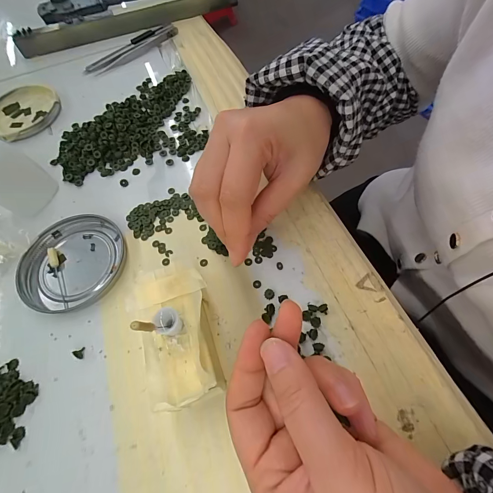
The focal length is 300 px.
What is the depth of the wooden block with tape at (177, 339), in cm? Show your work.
Edges: (160, 269), (188, 405)
Actual size: about 8.7 cm
Apparent size = sqrt((188 - 160)^2 + (405 - 269)^2) = 139 px
Distance = focal length * actual size / apparent size = 300 * 8.7 / 139 = 18.8 cm
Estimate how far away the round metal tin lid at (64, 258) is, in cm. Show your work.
Edges: (18, 264), (124, 264)
Actual size: about 8.3 cm
Apparent size = 124 - 18 = 106 px
Distance = focal length * actual size / apparent size = 300 * 8.3 / 106 = 23.5 cm
